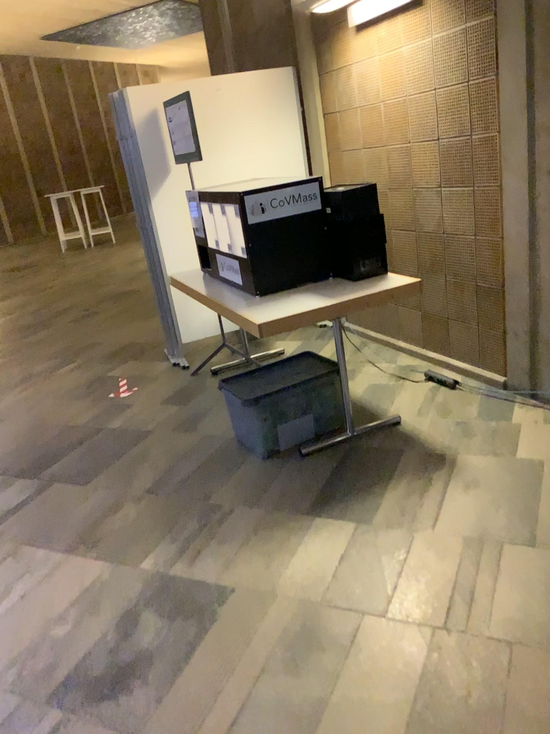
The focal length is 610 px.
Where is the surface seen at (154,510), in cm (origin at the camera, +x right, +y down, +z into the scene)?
(-53, 67, 268)

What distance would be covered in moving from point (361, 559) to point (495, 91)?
7.15 ft

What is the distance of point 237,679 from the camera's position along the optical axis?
5.76ft

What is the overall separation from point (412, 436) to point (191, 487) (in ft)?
3.60

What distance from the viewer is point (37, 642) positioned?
6.66 feet

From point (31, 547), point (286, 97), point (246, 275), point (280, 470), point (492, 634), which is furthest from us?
point (286, 97)

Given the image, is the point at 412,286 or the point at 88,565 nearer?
the point at 88,565

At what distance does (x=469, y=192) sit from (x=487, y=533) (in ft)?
5.91

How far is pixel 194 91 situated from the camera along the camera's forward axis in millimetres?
4195

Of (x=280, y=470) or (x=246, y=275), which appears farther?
(x=246, y=275)

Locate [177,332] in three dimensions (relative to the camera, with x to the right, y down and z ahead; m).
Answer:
(-0.73, -0.20, 4.63)

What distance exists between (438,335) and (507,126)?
4.44 feet

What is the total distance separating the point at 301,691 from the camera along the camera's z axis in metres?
1.69

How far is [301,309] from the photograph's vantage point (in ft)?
8.89

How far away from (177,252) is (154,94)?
1.08m

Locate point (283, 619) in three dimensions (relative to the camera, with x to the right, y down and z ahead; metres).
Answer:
(0.03, 0.84, 1.95)

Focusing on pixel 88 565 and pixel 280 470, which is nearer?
pixel 88 565

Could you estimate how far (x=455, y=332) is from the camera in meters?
3.62

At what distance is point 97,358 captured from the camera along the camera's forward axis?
16.4 feet

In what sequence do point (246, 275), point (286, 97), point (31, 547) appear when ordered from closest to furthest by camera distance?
1. point (31, 547)
2. point (246, 275)
3. point (286, 97)

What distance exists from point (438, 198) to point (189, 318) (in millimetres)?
2099

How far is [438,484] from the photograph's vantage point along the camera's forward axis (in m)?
2.54

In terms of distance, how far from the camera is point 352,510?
2463 millimetres
